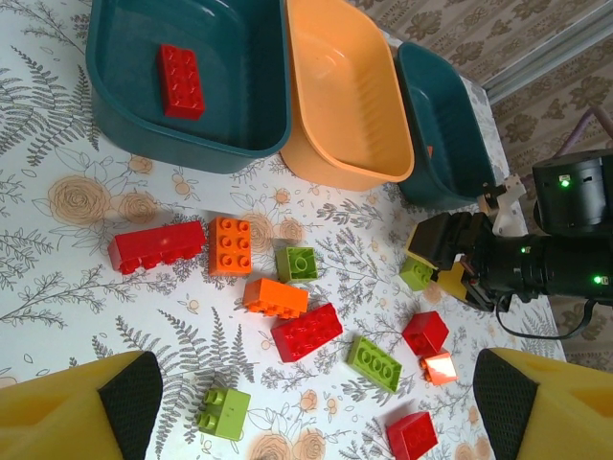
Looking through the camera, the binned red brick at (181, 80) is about 33.5 centimeters away.
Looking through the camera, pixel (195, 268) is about 31.3 centimeters away.
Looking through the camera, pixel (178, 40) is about 37.2 centimeters away.
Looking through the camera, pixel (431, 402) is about 42.6 centimeters away.
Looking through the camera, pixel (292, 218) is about 39.1 centimeters away.
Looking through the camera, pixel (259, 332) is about 32.9 centimeters away.
